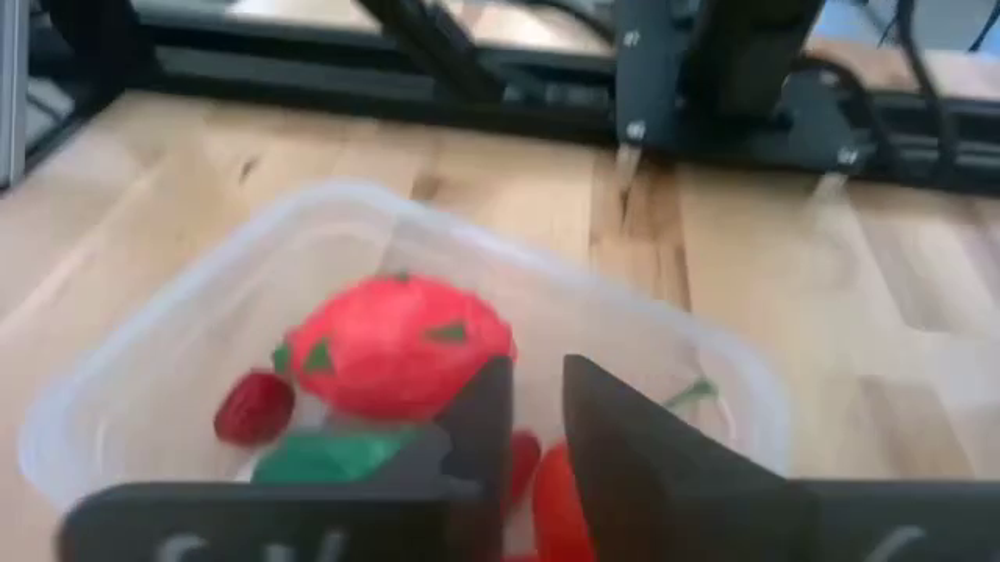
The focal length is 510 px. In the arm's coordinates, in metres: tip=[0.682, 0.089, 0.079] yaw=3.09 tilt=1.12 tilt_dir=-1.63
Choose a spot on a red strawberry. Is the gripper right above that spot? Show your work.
Red strawberry: pixel (255, 411)
Going straight down, the gripper lands at: (524, 501)
Offset right in the picture ~ -0.086 m
Offset up in the picture ~ 0.019 m
Picture right, in the arm's axes = (cos(yaw), sin(yaw)) = (cos(3.09), sin(3.09)) = (-0.999, 0.052)
Picture up, in the arm's axes = (-sin(yaw), cos(yaw)) = (-0.052, -0.999)
Move = offset right * picture right + offset up * picture up = -0.086 * (-0.999, 0.052) + 0.019 * (-0.052, -0.999) = (0.085, -0.023) m
Target = tip + move = (0.682, 0.089) + (0.085, -0.023) = (0.767, 0.066) m
Distance to move = sqrt(0.085**2 + (-0.023)**2) = 0.088 m
Lined up (within 0.02 m)? 0.088 >= 0.02, so no
